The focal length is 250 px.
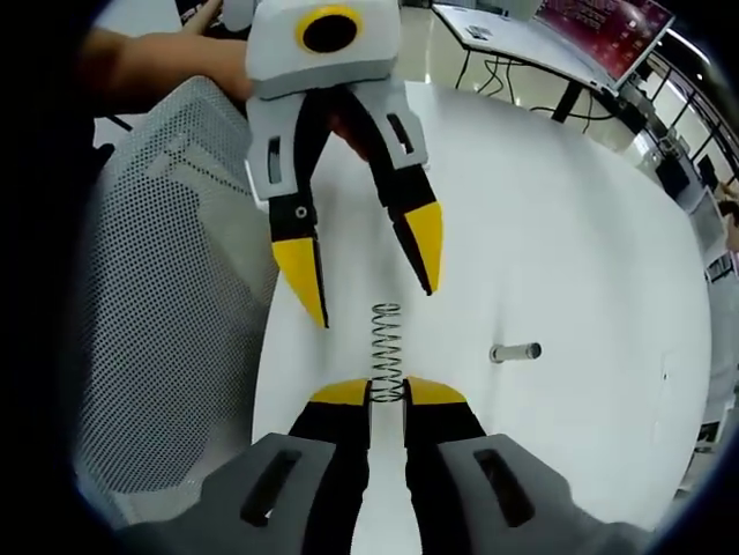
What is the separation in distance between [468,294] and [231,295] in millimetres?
221

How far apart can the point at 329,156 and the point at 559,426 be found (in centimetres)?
39.1

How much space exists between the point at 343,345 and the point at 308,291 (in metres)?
0.084

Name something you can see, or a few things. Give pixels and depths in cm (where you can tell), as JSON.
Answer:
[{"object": "spring", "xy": [386, 341], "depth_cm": 19.1}, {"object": "mesh chair", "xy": [173, 290]}]

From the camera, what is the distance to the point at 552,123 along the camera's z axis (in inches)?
12.60

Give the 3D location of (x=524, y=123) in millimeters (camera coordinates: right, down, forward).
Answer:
(251, -258, 308)

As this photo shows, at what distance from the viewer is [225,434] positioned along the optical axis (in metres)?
0.167

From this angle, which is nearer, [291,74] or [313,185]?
[291,74]

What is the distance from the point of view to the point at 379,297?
205mm

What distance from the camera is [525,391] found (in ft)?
0.563

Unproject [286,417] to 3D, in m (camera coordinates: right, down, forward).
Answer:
(-0.077, 0.121, 0.168)

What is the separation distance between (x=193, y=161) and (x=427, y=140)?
0.265 m

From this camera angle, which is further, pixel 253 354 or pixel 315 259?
pixel 253 354

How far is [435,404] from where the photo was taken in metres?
0.081

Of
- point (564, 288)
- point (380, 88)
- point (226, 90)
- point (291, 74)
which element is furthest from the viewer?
point (564, 288)

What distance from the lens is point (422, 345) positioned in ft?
0.625

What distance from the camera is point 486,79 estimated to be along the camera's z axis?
548 mm

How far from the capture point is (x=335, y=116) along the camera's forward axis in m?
0.130
